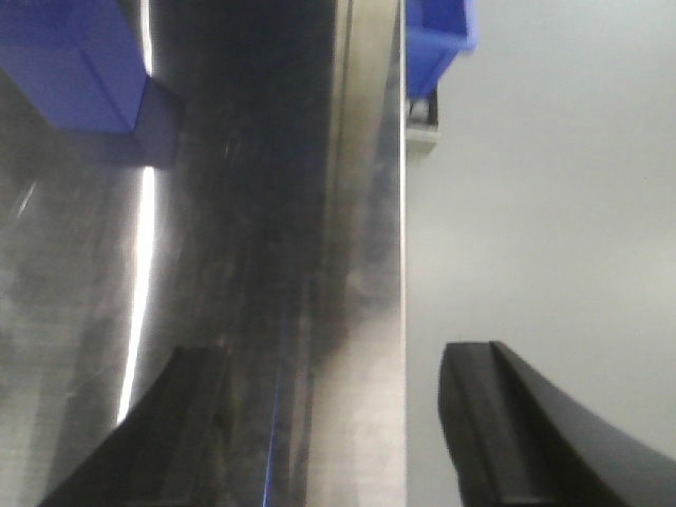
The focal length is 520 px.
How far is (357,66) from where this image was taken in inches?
12.55

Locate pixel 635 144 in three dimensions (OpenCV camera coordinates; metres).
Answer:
(0.699, -0.219, 1.241)

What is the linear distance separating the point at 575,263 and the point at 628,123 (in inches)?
15.61

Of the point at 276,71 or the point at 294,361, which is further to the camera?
the point at 276,71

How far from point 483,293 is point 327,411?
0.92 m

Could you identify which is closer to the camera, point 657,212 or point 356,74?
point 356,74

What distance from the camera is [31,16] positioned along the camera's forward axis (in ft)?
0.72

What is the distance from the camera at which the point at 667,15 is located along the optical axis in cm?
141.6

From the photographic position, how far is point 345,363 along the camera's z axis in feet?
0.82

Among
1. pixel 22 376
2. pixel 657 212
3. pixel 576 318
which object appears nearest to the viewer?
pixel 22 376

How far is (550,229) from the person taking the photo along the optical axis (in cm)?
116.4

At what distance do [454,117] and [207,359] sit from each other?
4.029ft

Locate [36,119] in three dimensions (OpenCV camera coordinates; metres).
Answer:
(-0.165, -0.064, 0.289)

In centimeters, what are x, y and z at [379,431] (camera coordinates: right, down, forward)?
(1.9, 8.9, 24.0)

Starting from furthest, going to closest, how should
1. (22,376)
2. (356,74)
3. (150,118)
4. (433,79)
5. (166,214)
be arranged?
(433,79)
(356,74)
(150,118)
(166,214)
(22,376)

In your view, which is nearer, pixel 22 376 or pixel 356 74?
pixel 22 376

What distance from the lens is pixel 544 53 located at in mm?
1331

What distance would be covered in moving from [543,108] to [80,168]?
1.20 m

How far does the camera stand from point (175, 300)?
0.842 feet

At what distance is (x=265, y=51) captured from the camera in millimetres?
319

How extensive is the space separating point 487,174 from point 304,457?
3.482 feet

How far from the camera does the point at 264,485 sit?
229mm

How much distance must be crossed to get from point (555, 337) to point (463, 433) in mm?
1097
